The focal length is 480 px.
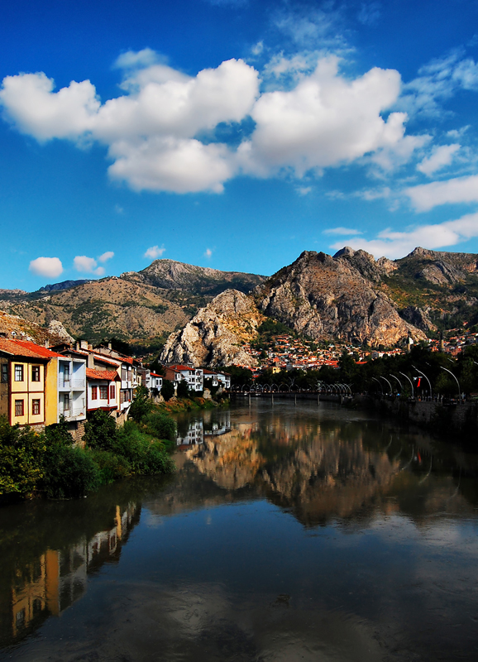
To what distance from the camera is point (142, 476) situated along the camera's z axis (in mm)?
31141

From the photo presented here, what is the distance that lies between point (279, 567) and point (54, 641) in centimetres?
789

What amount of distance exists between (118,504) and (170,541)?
6042mm

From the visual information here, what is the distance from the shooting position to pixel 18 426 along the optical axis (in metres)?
23.1

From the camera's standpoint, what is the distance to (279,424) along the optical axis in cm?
7050

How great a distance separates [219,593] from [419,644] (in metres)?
5.97

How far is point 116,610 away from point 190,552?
16.3 feet

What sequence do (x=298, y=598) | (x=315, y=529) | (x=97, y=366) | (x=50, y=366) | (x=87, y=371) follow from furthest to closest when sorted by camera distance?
(x=97, y=366) → (x=87, y=371) → (x=50, y=366) → (x=315, y=529) → (x=298, y=598)

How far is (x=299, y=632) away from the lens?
42.2ft

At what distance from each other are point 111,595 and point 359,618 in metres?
7.57

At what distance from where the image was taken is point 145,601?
14.5 m

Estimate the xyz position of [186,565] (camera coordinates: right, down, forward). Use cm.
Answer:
(-191, 854, 1734)

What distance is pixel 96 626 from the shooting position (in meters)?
13.1

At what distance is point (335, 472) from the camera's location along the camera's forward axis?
1347 inches

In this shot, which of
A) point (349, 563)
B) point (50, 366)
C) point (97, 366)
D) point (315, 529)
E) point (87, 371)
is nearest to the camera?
point (349, 563)

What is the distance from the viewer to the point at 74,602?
14508 millimetres

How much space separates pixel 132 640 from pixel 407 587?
8805mm

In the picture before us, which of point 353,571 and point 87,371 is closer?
point 353,571

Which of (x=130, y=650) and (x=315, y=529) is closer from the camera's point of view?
(x=130, y=650)

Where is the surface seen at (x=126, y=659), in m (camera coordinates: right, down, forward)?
(-2.75, 8.08, 11.70)

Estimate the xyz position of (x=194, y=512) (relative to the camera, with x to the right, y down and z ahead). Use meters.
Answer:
(-2.24, 9.17, 24.06)

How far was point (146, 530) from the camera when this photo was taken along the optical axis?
21.3 metres

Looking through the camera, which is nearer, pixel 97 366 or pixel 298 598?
pixel 298 598
